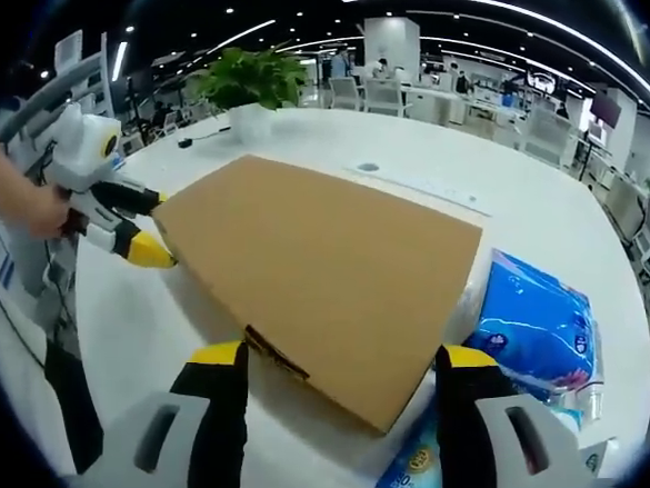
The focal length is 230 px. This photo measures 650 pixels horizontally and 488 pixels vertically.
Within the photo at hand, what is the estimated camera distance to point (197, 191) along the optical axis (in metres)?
0.222

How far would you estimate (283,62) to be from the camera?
53.3 cm

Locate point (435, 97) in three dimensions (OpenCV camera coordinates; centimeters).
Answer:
(135.9, -184.0, 228.1)

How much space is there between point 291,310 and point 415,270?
6.9cm

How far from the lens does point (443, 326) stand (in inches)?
3.79

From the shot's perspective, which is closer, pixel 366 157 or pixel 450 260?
pixel 450 260

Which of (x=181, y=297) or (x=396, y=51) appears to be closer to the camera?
(x=181, y=297)

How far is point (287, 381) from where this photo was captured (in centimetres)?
16.6

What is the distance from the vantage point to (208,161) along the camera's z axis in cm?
59.3

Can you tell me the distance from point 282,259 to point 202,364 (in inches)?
3.01

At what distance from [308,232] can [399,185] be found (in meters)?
0.297

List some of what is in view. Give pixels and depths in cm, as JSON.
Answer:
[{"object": "potted green plant", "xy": [247, 82], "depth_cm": 52.4}, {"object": "box", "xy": [317, 266], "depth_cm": 13.3}]

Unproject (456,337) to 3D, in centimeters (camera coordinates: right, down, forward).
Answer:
(12.0, 8.6, 17.9)

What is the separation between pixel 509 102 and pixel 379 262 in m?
5.679

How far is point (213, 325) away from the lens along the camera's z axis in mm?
209

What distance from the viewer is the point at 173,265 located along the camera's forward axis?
0.620ft

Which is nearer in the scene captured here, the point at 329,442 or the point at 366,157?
the point at 329,442

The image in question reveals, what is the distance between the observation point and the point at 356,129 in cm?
70.9
